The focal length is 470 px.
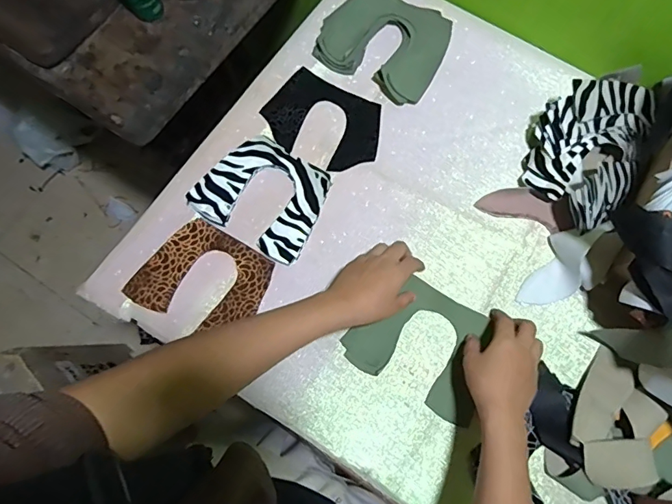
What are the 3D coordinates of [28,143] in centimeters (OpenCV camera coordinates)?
(-83.7, -29.7, 136.8)

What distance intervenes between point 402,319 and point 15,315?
133.7cm

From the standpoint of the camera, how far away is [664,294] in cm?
39.8

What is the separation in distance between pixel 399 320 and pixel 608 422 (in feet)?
0.81

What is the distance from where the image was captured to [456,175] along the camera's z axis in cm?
59.8

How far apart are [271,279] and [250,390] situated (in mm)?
132

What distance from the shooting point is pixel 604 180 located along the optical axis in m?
0.51

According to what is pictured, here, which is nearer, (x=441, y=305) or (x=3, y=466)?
(x=3, y=466)

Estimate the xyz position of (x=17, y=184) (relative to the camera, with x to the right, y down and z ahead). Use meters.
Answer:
(-0.915, -0.196, 1.444)

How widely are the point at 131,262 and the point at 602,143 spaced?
0.59 metres

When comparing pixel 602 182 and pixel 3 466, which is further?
pixel 602 182

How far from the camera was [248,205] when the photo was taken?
0.61 meters

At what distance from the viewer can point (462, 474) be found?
49.8 cm

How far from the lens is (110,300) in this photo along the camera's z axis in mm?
584

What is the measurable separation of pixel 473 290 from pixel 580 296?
12.6cm

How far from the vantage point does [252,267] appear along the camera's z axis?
591mm

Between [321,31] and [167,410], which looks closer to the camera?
[167,410]

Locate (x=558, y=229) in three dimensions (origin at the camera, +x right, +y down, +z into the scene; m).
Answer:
(0.279, -0.028, 0.561)

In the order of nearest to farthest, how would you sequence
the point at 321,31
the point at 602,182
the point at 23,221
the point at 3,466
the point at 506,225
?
the point at 3,466 < the point at 602,182 < the point at 506,225 < the point at 321,31 < the point at 23,221

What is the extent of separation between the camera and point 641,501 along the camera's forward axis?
1.520ft

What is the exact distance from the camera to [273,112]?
635 mm

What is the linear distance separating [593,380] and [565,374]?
0.102ft

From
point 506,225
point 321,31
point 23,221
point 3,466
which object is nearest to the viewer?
point 3,466
